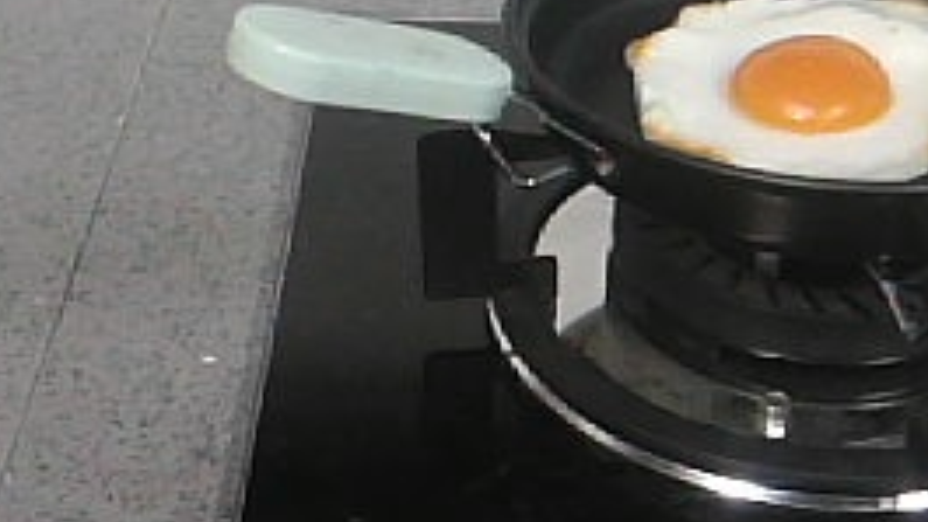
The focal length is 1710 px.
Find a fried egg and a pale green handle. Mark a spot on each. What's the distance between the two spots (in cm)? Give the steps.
Fried egg: pixel (786, 82), depth: about 42.6 cm
Pale green handle: pixel (337, 61), depth: about 35.8 cm
Difference across the image: about 10.4 cm
Depth difference = 42.6 - 35.8 = 6.8 cm
Total distance = sqrt(difference across the image^2 + depth difference^2) = sqrt(10.4^2 + 6.8^2) = 12.4 cm
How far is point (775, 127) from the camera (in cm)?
41.4
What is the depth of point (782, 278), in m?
0.434
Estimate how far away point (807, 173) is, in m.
0.402
